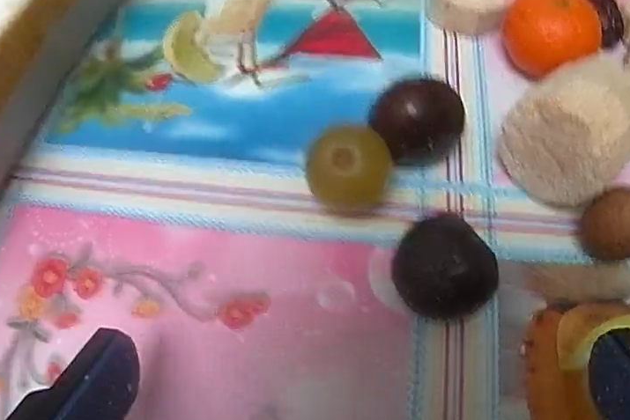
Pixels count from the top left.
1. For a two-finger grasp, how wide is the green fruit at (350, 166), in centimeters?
roughly 2.2 centimeters
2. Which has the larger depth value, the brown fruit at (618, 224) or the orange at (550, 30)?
The orange lies farther out.
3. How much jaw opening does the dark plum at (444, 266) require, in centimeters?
I'd say 2.4 centimeters.
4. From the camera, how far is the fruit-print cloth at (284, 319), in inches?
5.1 inches or so.
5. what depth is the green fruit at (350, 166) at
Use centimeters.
The camera is 13.2 centimeters from the green fruit at (350, 166).
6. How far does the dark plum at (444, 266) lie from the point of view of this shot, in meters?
It's roughly 0.121 meters from the lens.
